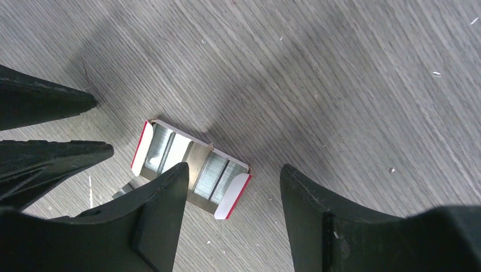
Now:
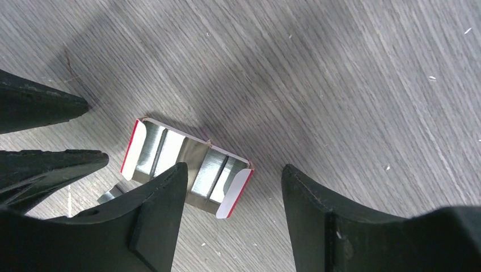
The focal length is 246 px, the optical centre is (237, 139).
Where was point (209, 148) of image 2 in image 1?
[211, 151]
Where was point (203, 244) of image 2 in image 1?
[208, 242]
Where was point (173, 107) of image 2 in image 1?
[175, 111]
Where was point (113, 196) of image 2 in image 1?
[124, 193]
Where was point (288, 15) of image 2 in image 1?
[278, 18]
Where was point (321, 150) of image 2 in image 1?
[320, 151]
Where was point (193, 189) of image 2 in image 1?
[196, 189]
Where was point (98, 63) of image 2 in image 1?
[109, 72]
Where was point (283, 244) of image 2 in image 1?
[286, 246]
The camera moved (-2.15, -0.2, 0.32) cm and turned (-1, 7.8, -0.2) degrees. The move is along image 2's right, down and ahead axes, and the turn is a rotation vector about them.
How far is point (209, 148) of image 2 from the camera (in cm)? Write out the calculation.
Match in image 1: (211, 151)
Lens distortion: small
With the camera's turn undone = (211, 151) rotated by (1, -7.8, 0.2) degrees = (176, 147)
Shift in x = 176 - 209 = -33 px
Pixels from centre = 176 - 237 = -61 px
Depth = (focal length * move right - pixels from centre * move ahead) / shift = (246 * (-2.15) - (-61) * 0.32) / (-33) = (-528.9 - (-19.52)) / (-33) = -509.38 / (-33) = 15.4 cm
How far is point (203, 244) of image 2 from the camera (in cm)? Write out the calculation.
Match in image 1: (208, 242)
Lens distortion: small
With the camera's turn undone = (208, 242) rotated by (1, -7.8, 0.2) degrees = (173, 239)
Shift in x = 173 - 203 = -30 px
Pixels from centre = 173 - 237 = -64 px
Depth = (focal length * move right - pixels from centre * move ahead) / shift = (246 * (-2.15) - (-64) * 0.32) / (-30) = (-528.9 - (-20.48)) / (-30) = -508.42 / (-30) = 16.9 cm
